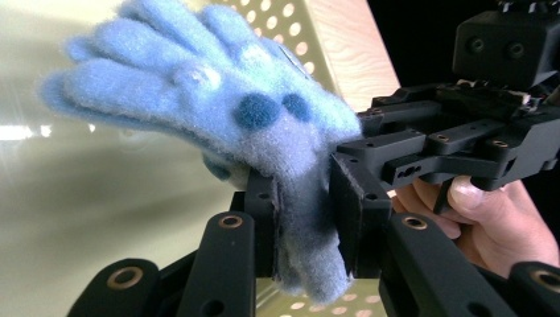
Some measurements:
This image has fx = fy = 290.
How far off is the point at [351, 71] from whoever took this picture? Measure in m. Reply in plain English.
The point at [351, 71] sits 0.447 m from the camera.

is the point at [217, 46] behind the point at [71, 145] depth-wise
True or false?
false

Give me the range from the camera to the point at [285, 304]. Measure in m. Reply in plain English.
The point at [285, 304] has a depth from the camera of 0.188 m.

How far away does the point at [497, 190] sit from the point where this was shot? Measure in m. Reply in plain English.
Seen from the camera, the point at [497, 190] lies at a depth of 0.140 m.

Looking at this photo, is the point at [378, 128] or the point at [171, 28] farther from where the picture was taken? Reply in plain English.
Of the two, the point at [378, 128] and the point at [171, 28], the farther is the point at [378, 128].

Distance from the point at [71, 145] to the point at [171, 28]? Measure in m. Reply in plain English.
A straight line from the point at [171, 28] to the point at [71, 145] would be 0.091 m long.

